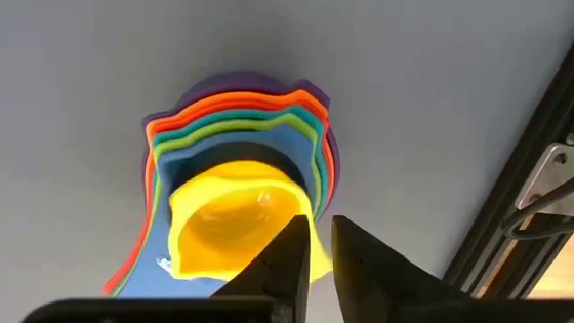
[request] Of the measuring cups at (x=237, y=178) and the spot at (x=5, y=157), which is a longer way from the camera? Answer in JSON.
[reply] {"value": "spot at (x=5, y=157)"}
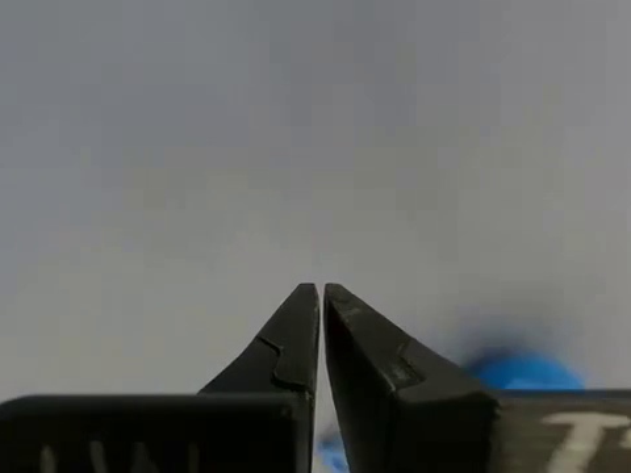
[request] Of the blue cup at (x=513, y=371) and the spot at (x=47, y=205), which is a longer way from the camera? Answer in JSON.
[reply] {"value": "blue cup at (x=513, y=371)"}
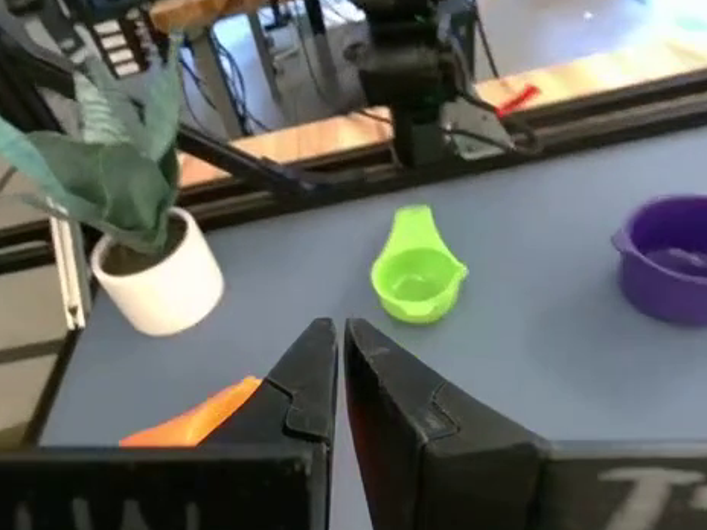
[request] Of the green cup at (x=416, y=276) and the spot at (x=5, y=335), which is a longer way from the camera? Answer in JSON.
[reply] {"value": "spot at (x=5, y=335)"}
